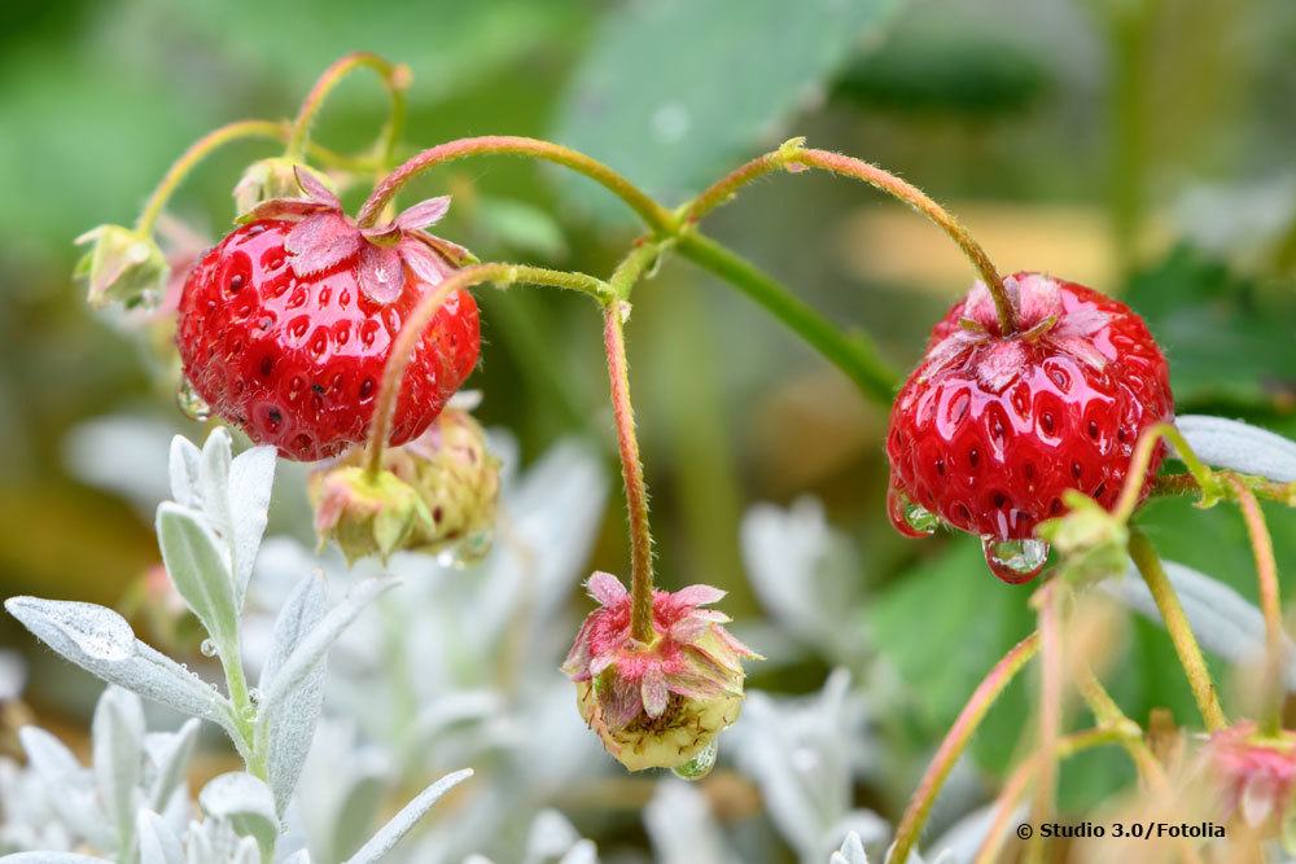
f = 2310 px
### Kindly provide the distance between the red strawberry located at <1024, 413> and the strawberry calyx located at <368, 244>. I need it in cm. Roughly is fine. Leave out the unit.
4

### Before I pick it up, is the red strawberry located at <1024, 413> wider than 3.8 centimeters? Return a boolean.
False

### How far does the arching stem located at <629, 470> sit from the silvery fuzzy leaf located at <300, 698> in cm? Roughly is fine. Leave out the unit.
3

